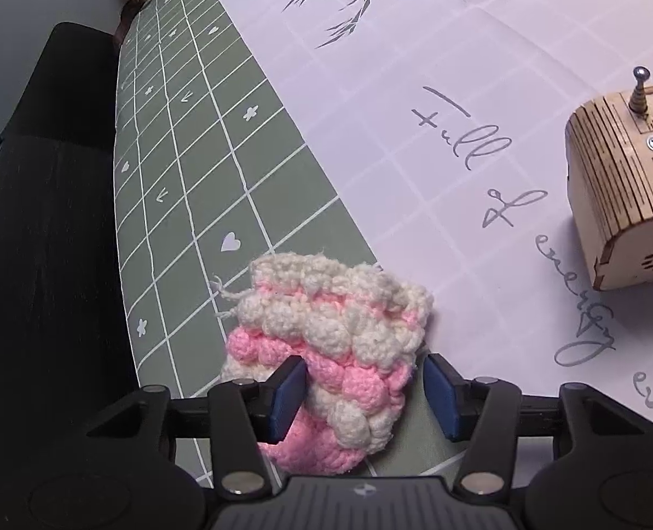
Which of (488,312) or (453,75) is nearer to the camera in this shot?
(488,312)

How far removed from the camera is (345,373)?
0.488 ft

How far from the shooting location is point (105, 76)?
0.520m

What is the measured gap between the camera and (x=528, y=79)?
0.179 meters

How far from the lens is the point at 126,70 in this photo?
0.500 metres

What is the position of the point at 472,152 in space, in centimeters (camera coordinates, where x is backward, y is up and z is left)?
(-18.5, 5.5, -7.0)

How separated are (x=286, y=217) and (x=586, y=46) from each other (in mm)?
198

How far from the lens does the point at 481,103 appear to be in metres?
0.190

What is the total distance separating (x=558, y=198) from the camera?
0.513 feet

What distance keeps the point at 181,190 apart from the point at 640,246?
0.970ft

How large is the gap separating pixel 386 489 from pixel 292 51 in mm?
310

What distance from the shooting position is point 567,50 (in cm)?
17.1

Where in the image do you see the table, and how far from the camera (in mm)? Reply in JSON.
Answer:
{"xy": [209, 164], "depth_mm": 291}

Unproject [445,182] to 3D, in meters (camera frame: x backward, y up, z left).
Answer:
(-0.188, 0.040, -0.057)

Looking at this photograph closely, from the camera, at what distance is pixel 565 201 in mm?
154

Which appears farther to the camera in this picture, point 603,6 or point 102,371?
point 102,371

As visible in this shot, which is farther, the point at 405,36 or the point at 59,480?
the point at 405,36

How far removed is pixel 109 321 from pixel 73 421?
92 millimetres
